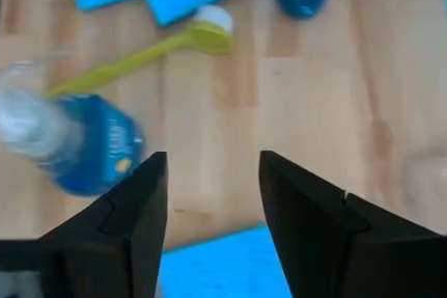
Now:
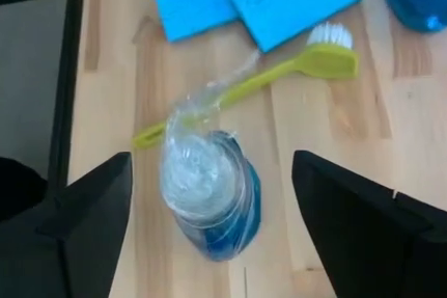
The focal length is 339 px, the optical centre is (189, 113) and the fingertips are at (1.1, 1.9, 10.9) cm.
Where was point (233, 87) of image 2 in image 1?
[132, 56]
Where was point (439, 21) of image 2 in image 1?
[309, 9]
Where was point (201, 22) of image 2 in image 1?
out of view
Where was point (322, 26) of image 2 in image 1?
[207, 7]
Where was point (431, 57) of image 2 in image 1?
[299, 41]
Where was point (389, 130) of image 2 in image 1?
[256, 100]
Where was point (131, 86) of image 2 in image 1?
[45, 49]
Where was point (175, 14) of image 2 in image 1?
out of view
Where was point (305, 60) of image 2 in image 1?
[191, 36]
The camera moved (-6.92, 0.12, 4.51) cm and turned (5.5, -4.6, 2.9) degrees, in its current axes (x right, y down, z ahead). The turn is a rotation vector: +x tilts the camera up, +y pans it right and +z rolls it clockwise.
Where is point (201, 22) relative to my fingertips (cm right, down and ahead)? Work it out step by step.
Same point in image 1: out of view, so can't triangulate
Depth ~ 31.2 cm
Right of the camera = (x - centre x) * depth / focal length = (201 - 189) * 31.2 / 339 = 1.1 cm
Down from the camera = (y - centre y) * depth / focal length = (22 - 113) * 31.2 / 339 = -8.4 cm
From the fingertips = (right, down, depth) - fingertips = (1.1, -8.4, 31.2) - (1.1, 1.9, 10.9) = (0.0, -10.3, 20.3) cm
Between the fingers? no
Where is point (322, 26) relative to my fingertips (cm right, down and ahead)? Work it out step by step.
Same point in image 1: (207, 7)
Lens distortion: small
Corrected for the turn = (207, 7) rotated by (-5.5, 4.6, -2.9) degrees = (229, 40)
Parallax in x = 229 - 322 = -93 px
Pixels from centre = 229 - 189 = 40 px
Depth = (focal length * move right - pixels from centre * move ahead) / parallax = (339 * (-6.92) - 40 * 4.51) / (-93) = (-2345.88 - 180.4) / (-93) = -2526.28 / (-93) = 27.2 cm
Right of the camera = (x - centre x) * depth / focal length = (322 - 189) * 27.2 / 339 = 10.7 cm
Down from the camera = (y - centre y) * depth / focal length = (26 - 113) * 27.2 / 339 = -7.0 cm
From the fingertips = (right, down, depth) - fingertips = (10.7, -7.0, 27.2) - (1.1, 1.9, 10.9) = (9.6, -8.9, 16.3) cm
Between the fingers? no
